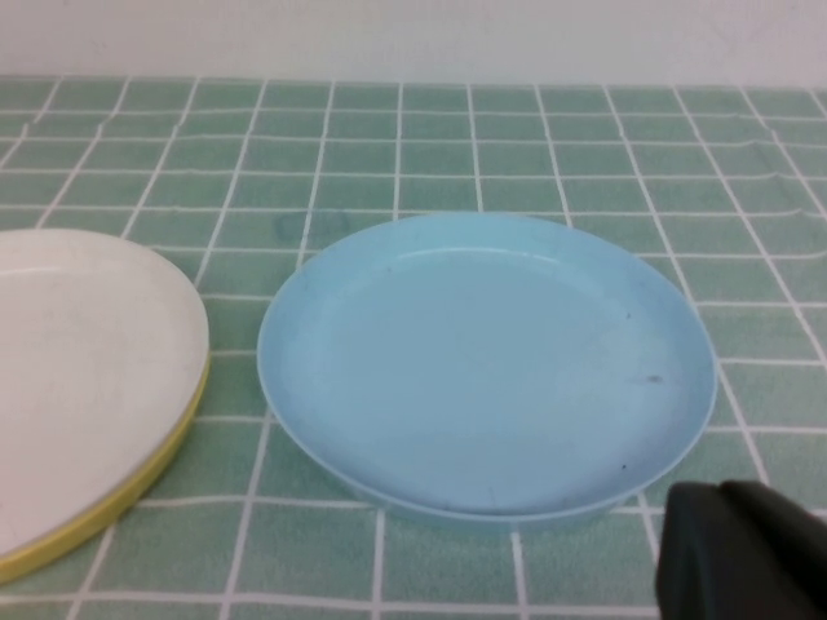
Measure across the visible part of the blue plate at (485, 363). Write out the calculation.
Real span: about 18.7 cm
Edges: (257, 346), (716, 389)
Span in the image = sqrt((716 - 257)^2 + (389 - 346)^2) = 461 px
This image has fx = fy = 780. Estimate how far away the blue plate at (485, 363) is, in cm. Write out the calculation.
Distance = focal length * real span / span in the image = 780 * 18.7 / 461 = 31.6 cm
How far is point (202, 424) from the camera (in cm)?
31.7
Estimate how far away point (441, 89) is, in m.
0.529
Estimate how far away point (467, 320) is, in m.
0.362
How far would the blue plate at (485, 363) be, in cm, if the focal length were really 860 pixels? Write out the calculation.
Distance = focal length * real span / span in the image = 860 * 18.7 / 461 = 34.9 cm
